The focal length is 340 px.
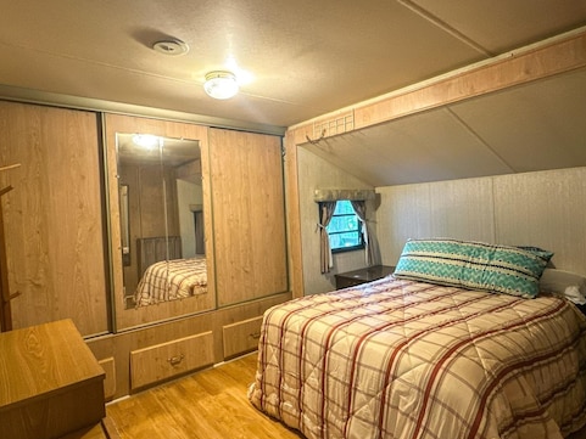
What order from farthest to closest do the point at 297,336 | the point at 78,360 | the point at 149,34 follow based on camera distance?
the point at 297,336
the point at 149,34
the point at 78,360

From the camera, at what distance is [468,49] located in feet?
6.33

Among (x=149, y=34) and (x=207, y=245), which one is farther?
(x=207, y=245)

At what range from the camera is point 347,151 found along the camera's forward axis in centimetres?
345

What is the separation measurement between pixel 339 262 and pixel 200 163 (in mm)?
1849

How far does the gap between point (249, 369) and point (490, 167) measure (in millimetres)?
2738

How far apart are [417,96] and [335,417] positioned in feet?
7.00

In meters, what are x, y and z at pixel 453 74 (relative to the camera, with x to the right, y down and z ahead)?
(1.06, -0.96, 2.22)

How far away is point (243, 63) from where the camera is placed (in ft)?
6.63

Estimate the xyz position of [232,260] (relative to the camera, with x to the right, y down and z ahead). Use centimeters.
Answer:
(-56, 38, 323)

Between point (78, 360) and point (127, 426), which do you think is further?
point (127, 426)

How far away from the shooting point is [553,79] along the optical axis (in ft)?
6.26

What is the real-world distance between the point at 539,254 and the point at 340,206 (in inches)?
76.4

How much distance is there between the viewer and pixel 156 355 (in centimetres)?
276

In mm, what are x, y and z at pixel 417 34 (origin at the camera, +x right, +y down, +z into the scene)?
(642, -957, 1745)

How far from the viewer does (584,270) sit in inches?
102

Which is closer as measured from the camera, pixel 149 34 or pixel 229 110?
pixel 149 34

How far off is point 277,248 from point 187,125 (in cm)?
146

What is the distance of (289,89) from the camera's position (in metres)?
2.49

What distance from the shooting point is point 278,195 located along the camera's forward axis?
3.57 m

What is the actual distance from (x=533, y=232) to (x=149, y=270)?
10.4 ft

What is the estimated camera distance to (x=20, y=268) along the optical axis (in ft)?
7.54

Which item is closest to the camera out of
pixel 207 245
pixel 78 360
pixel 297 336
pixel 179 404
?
pixel 78 360
